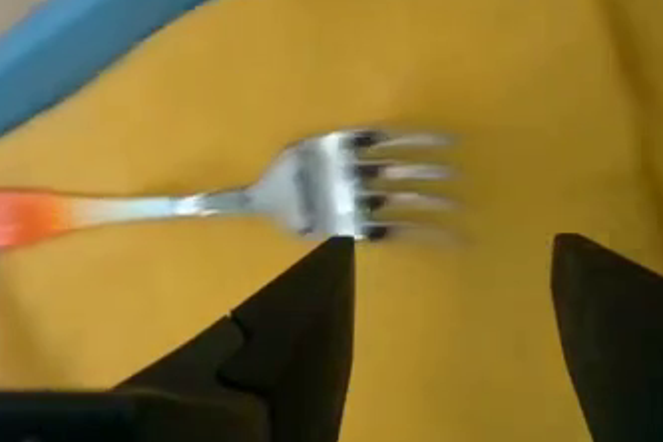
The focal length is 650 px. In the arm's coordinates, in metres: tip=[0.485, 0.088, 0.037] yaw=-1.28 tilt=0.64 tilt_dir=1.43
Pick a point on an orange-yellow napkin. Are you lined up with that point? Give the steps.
Orange-yellow napkin: pixel (476, 18)
Going straight down, the gripper lands at: (483, 243)
Offset right in the image ≈ 0.001 m
Offset up in the image ≈ 0.041 m
Image right, in the arm's axes = (cos(yaw), sin(yaw)) = (cos(-1.28), sin(-1.28)) = (0.287, -0.958)
Image up, in the arm's axes = (-sin(yaw), cos(yaw)) = (0.958, 0.287)
Move = offset right × image right + offset up × image up = 0.001 × (0.287, -0.958) + 0.041 × (0.958, 0.287) = (0.040, 0.011) m
New position = tip + move = (0.485, 0.088) + (0.040, 0.011) = (0.525, 0.099) m
Length of the move = √(0.040² + 0.011²) = 0.041 m
Lined up (within 0.02 m)? 0.041 ≥ 0.02, so no
